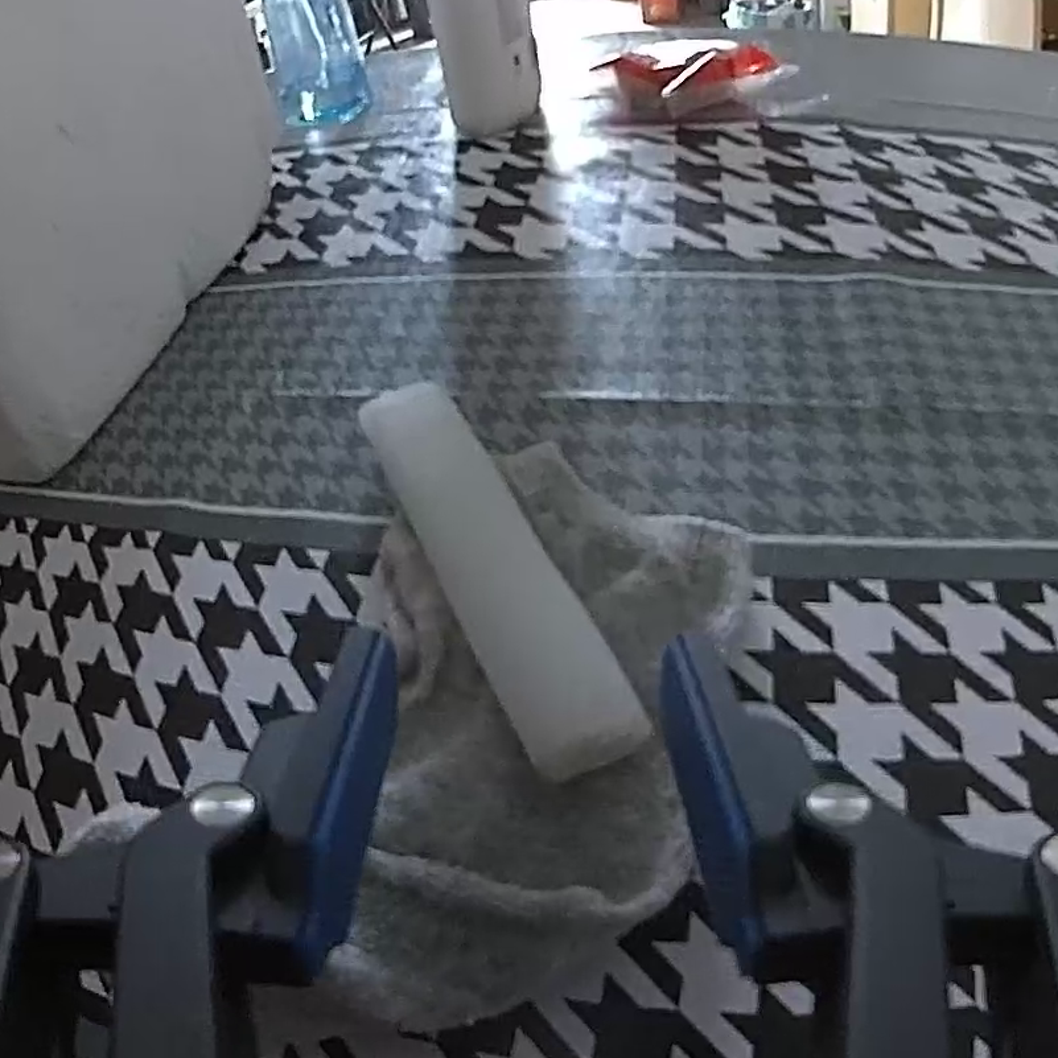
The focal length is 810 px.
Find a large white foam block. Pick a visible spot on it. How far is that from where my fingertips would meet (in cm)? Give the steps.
Where the fingertips would meet: pixel (534, 667), depth ≈ 12.9 cm
Large white foam block: pixel (551, 667), depth ≈ 13.5 cm
Forward = object depth - fingertip depth = 13.5 - 12.9 = 0.6 cm
Right of the fingertips ≈ 0.3 cm
Down from the fingertips ≈ 0.2 cm
Straight-line distance = √(forward² + right² + down²) = √(0.6² + 0.3² + 0.2²) = 0.7 cm
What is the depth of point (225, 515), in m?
0.194
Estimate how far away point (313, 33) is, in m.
0.367
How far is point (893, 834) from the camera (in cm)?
6.9
